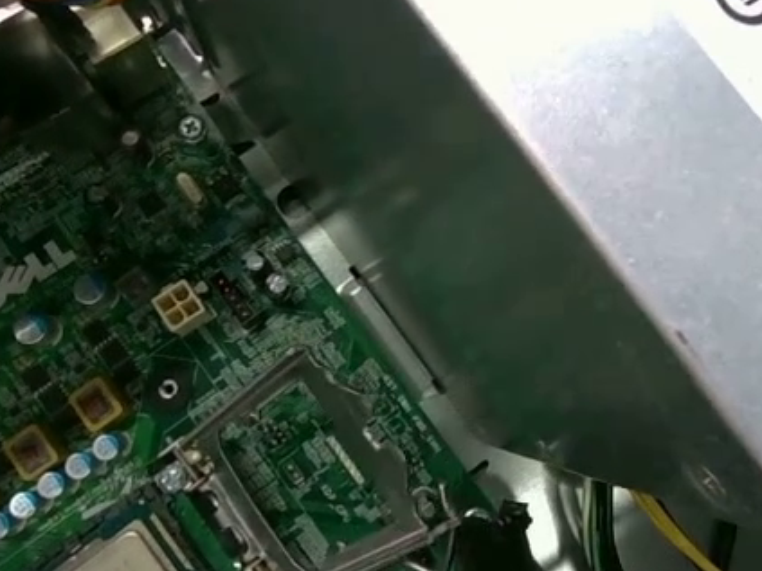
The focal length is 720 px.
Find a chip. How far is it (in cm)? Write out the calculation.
Pixel: (35, 454)
Endpoints: (19, 431), (46, 470)
Apparent size = sqrt((46 - 19)^2 + (470 - 431)^2) = 47 px
True size ≈ 1.1 cm
Depth = focal length * true size / apparent size = 720 * 1.1 / 47 = 16.9 cm
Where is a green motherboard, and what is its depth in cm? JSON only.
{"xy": [146, 442], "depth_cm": 18.1}
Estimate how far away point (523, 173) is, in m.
0.062
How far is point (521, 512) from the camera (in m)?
0.138
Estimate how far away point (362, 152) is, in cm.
10.9
